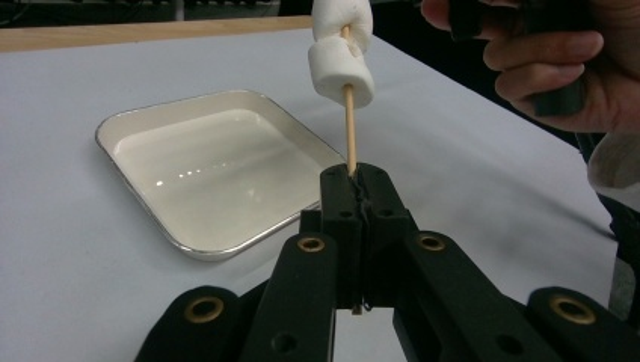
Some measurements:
Is it the case that point [584, 83] is closer to the camera than the tray near [142, 119]? Yes or no?
yes
I'd like the distance from the camera to point [266, 147]. Measure in m. Number only.
0.290
Check if point [405, 101] is closer to camera than point [473, 171]. Yes or no?
no
Point [341, 273] — depth in m? Number only.
0.079
Which is nearest the camera out of point [59, 346] and point [311, 95]?
point [59, 346]
Estimate the distance that separates point [59, 346] and the tray near [142, 119]. Measure in m. Number only.
0.167
How much is the distance from point [473, 171] to point [405, 101] in m? Number only.
0.136
